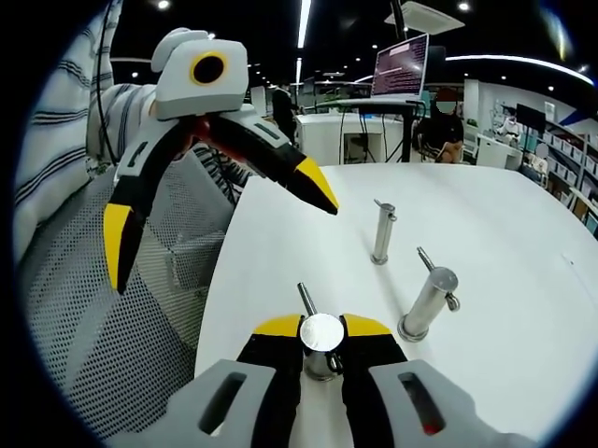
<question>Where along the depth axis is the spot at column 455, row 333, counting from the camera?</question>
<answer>4.5 in.</answer>
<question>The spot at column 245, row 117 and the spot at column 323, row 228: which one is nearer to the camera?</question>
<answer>The spot at column 245, row 117.</answer>
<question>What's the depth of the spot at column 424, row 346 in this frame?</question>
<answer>4.5 in.</answer>
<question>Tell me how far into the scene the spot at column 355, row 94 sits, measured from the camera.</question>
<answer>173.6 in.</answer>
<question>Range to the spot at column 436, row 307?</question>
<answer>3.8 in.</answer>
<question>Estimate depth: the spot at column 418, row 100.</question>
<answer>15.7 in.</answer>
